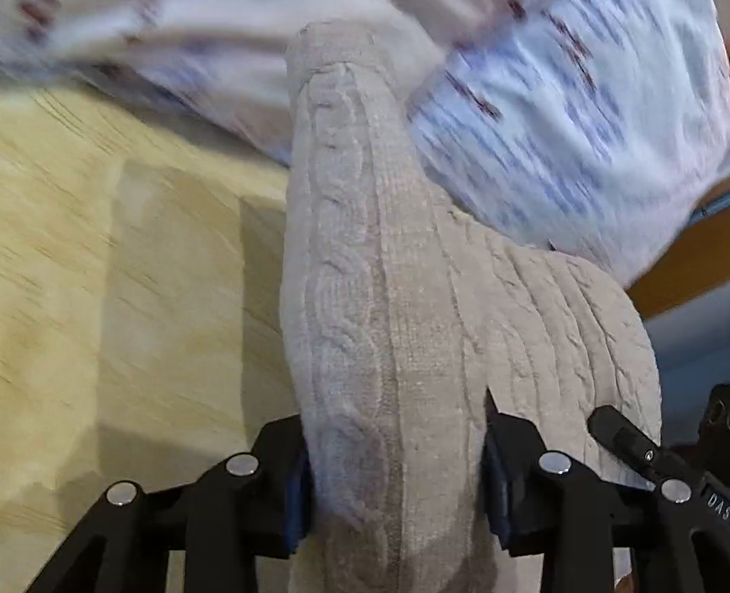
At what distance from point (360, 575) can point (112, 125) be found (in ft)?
0.713

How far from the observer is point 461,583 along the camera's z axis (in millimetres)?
86

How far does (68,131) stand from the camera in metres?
0.152

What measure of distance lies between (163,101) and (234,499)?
8.00 inches

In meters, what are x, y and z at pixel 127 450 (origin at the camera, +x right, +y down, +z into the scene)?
(-0.091, 0.058, 0.132)

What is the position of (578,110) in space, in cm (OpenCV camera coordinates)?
(15.6, -13.8, 25.7)

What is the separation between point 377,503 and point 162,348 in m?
0.118

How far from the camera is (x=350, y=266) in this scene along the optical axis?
0.326ft

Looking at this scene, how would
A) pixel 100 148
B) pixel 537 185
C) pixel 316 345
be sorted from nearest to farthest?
pixel 316 345
pixel 100 148
pixel 537 185

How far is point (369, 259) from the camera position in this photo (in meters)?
0.100

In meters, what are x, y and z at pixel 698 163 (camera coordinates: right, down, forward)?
(0.360, -0.144, 0.329)

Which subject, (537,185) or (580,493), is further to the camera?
(537,185)

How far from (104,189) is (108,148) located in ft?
0.078

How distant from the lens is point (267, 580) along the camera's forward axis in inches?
5.69

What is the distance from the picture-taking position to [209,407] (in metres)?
0.163

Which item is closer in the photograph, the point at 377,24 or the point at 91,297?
the point at 91,297

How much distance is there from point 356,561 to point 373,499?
0.017 meters

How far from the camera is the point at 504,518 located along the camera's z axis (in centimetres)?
7.3

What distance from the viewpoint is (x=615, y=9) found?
21.1 cm

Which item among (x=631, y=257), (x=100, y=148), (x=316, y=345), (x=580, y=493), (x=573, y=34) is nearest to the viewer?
(x=580, y=493)

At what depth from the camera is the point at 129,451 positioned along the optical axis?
0.435ft

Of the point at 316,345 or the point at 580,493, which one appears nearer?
the point at 580,493

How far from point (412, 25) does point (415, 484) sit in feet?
0.774
